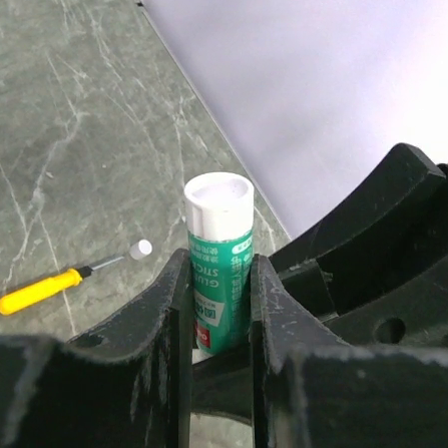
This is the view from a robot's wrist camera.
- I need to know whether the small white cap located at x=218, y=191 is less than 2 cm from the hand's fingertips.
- no
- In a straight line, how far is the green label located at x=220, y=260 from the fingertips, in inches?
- The green label located at x=220, y=260 is 1.1 in away.
